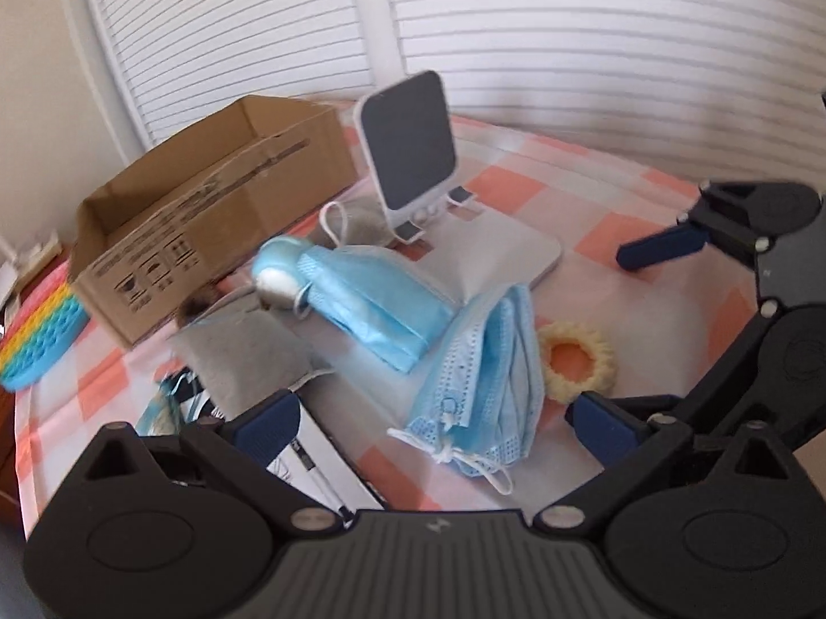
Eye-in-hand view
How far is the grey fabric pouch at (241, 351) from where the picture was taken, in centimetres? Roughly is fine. 21 cm.
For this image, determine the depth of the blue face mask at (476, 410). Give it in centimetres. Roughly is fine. 17 cm.
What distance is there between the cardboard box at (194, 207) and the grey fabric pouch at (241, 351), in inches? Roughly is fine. 5 in.
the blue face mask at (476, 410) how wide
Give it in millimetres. 49 mm.
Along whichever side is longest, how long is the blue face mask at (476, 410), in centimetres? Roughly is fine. 7 cm.
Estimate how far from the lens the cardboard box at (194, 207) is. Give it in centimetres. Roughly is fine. 27 cm.
